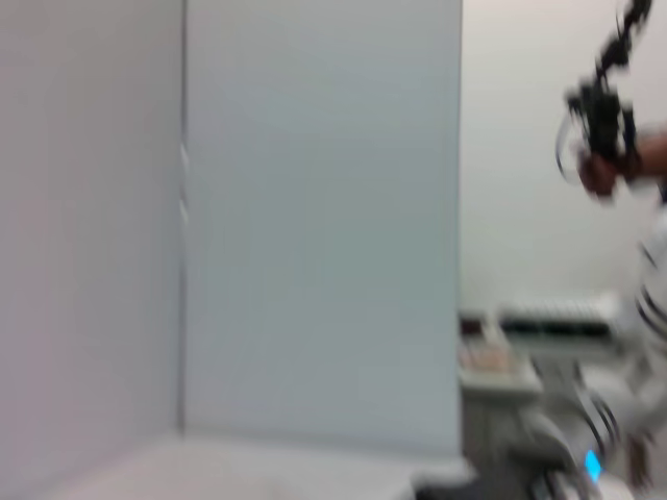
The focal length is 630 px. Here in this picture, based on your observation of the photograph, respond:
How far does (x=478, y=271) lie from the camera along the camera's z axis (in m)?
2.048

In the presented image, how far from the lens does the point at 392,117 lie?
82.8 centimetres

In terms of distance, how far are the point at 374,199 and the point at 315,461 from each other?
0.336 m

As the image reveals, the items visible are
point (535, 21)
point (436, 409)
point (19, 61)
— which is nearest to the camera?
point (19, 61)

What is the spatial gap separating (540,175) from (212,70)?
1.359m

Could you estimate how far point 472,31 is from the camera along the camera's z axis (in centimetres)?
205.3

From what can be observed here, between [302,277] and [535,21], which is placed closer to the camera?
[302,277]

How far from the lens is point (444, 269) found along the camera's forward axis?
80.1 centimetres

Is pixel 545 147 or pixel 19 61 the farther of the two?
pixel 545 147

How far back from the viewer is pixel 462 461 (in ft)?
2.489

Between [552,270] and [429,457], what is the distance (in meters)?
1.342

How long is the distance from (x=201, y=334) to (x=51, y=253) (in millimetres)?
284

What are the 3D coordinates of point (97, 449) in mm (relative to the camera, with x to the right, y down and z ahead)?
(-267, 230, 747)

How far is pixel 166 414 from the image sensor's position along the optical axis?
89.2cm

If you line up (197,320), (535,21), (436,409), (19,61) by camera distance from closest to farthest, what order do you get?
(19,61)
(436,409)
(197,320)
(535,21)

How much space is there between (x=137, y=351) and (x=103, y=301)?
0.098 m

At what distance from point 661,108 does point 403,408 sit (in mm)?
1423

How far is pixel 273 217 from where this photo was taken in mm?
883

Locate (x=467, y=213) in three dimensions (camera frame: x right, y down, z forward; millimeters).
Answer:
(461, -130, 2079)

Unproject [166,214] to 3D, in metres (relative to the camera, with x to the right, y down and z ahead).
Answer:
(-0.225, -0.054, 0.895)

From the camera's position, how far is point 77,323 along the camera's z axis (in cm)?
72.1

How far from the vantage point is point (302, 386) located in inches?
33.76

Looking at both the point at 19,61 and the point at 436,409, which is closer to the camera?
the point at 19,61
